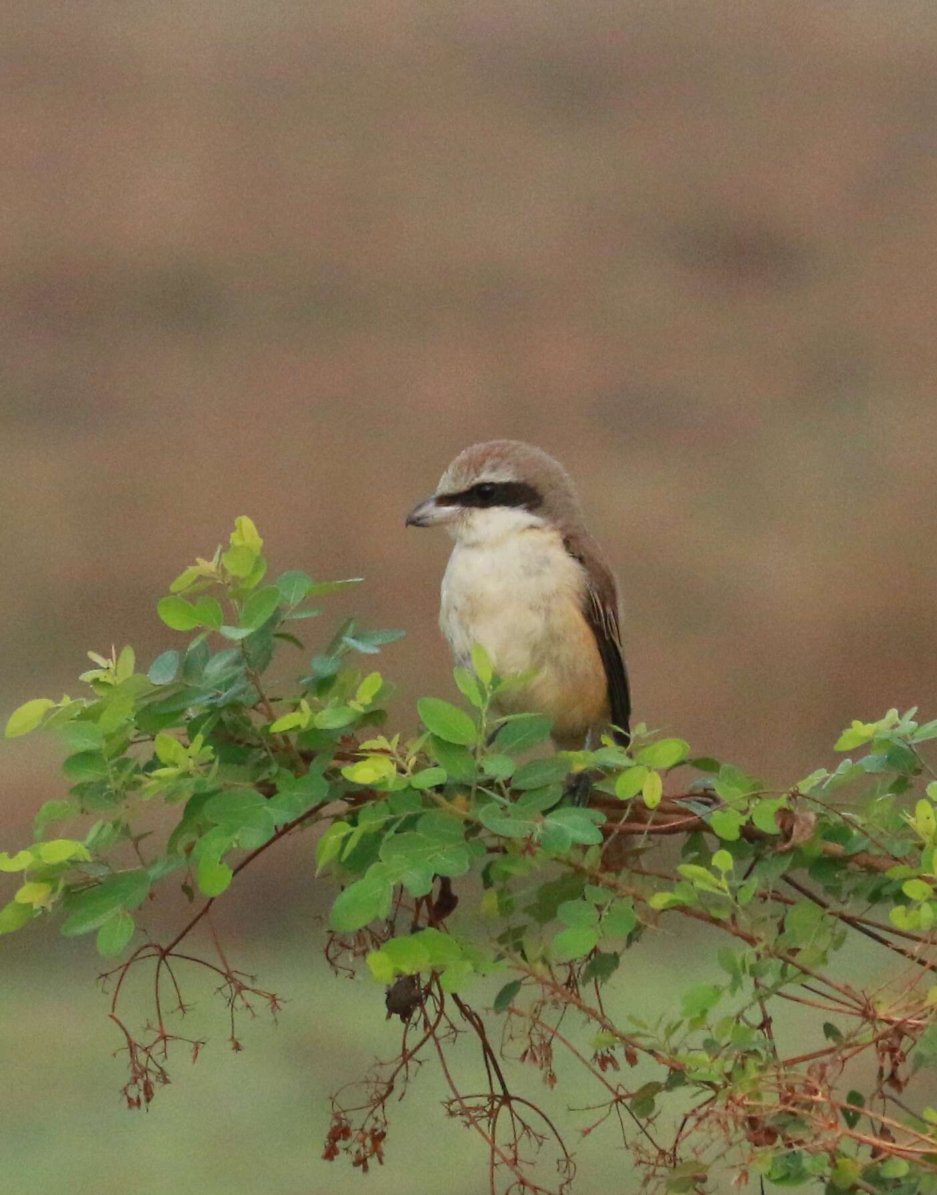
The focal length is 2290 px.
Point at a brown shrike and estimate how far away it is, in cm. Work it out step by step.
Position in the image: (531, 588)
Opposite edges: (472, 447), (591, 739)
Apparent span = √((591 − 472)² + (739 − 447)²) = 315 px
Physical span ≈ 9.4 cm
Distance from the camera = focal length × physical span / apparent span = 2290 × 9.4 / 315 = 68.3 cm
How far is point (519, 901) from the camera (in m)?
0.525
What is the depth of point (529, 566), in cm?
68.0
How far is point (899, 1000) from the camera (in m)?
0.496
